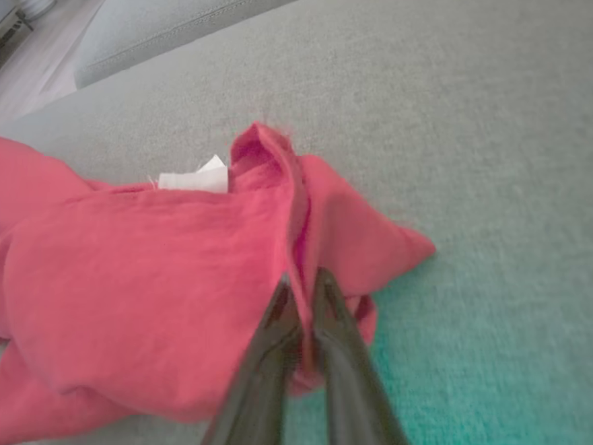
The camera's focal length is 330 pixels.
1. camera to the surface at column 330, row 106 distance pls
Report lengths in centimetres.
18.7cm or so.
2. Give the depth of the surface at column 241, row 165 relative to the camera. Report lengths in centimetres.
15.0cm from the camera.
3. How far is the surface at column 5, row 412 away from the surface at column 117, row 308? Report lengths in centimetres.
About 7.0cm, straight-line.
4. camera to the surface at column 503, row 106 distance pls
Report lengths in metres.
0.151m or so.
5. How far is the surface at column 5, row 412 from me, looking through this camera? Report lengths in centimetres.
Estimated at 11.8cm.
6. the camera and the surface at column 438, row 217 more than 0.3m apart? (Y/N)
N
